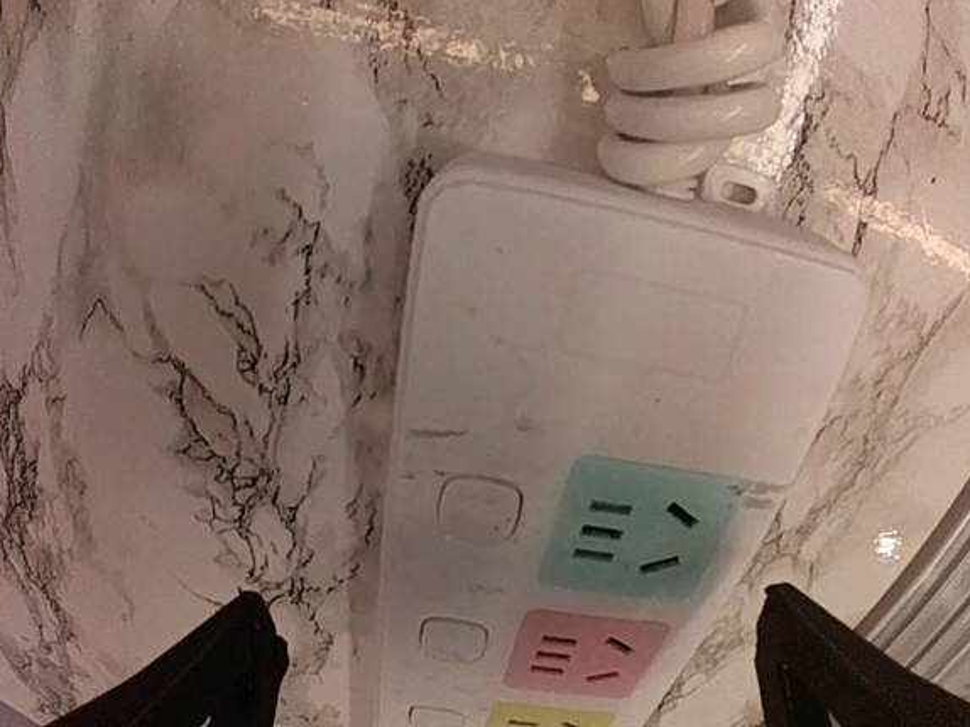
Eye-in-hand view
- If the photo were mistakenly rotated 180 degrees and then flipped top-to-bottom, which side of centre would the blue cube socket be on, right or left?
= left
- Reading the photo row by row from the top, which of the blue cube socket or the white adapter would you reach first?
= the white adapter
